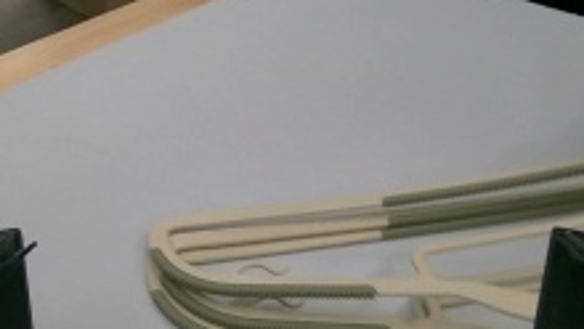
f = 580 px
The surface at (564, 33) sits 22 in from the camera.
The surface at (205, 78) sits 19 in from the camera.
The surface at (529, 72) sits 19 in from the camera.
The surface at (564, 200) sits 14 in from the camera.
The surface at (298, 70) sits 19 in from the camera.
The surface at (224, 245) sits 13 in from the camera.
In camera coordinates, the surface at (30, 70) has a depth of 20 in.
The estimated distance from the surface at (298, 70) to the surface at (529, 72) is 7 in.
